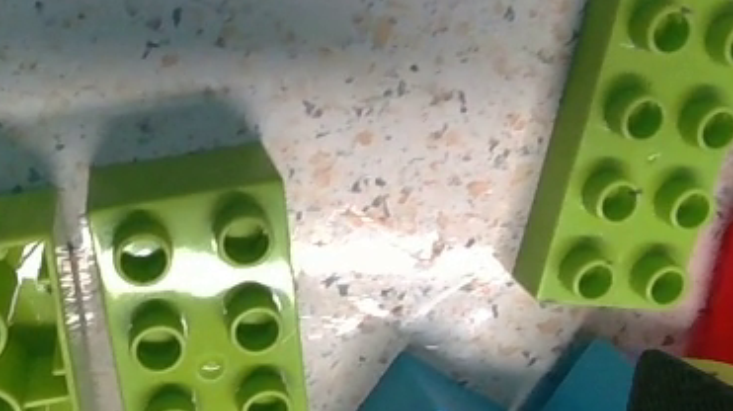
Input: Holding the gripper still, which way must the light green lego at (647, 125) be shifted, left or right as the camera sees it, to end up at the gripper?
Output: Left
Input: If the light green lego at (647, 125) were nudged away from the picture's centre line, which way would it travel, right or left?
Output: Right
